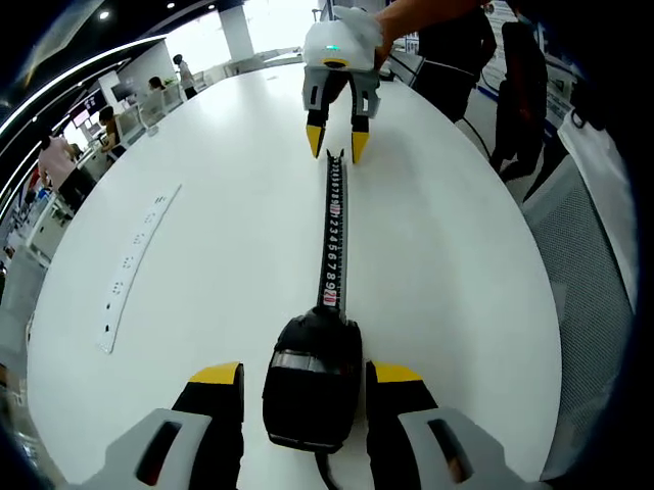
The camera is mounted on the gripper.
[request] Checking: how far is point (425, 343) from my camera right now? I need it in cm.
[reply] 16.0 cm
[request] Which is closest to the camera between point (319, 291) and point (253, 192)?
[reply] point (319, 291)
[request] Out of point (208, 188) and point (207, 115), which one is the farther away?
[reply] point (207, 115)
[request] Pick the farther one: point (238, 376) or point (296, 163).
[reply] point (296, 163)
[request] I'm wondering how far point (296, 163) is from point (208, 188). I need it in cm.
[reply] 14.5 cm
